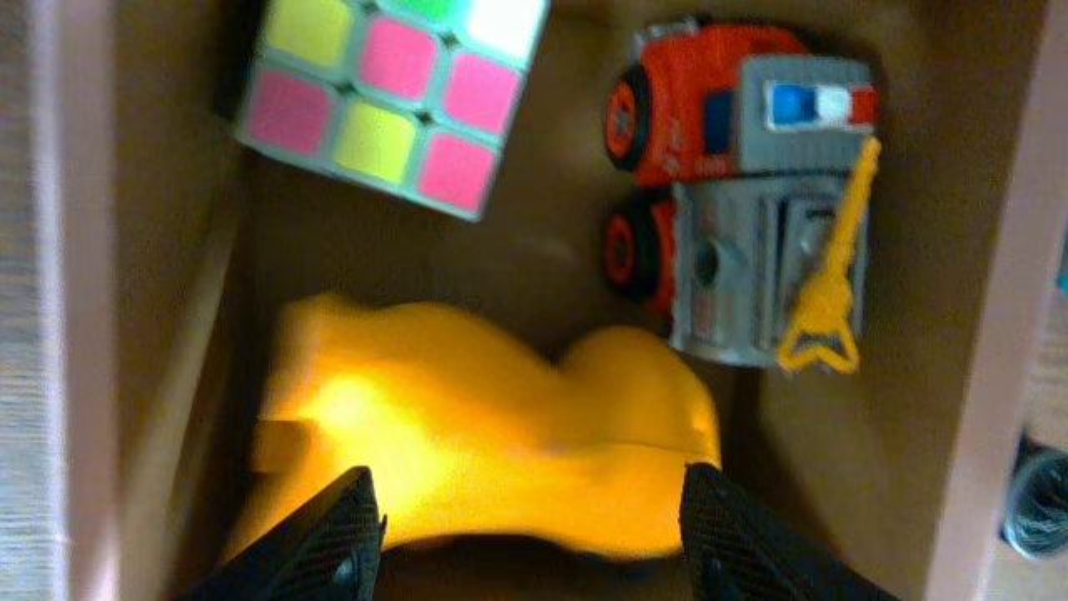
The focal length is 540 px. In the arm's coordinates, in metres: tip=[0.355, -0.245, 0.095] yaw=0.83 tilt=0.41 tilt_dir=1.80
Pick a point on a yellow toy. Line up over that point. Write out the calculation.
Yellow toy: at (513, 444)
Where the gripper would land: (495, 423)
Gap right in the image ≈ 0.005 m
Gap up in the image ≈ -0.005 m
Image right, in the arm's axes = (cos(yaw), sin(yaw)) = (cos(0.83), sin(0.83)) = (0.675, 0.738)
Image up, in the arm's axes = (-sin(yaw), cos(yaw)) = (-0.738, 0.675)
Move = gap right × image right + gap up × image up = 0.005 × (0.675, 0.738) + (-0.005) × (-0.738, 0.675) = (0.007, 0.000) m
New position = tip + move = (0.355, -0.245) + (0.007, 0.000) = (0.362, -0.245) m
Length of the move = √(0.007² + 0.000²) = 0.007 m
Lined up already (within 0.02 m)? 0.007 < 0.02, so yes
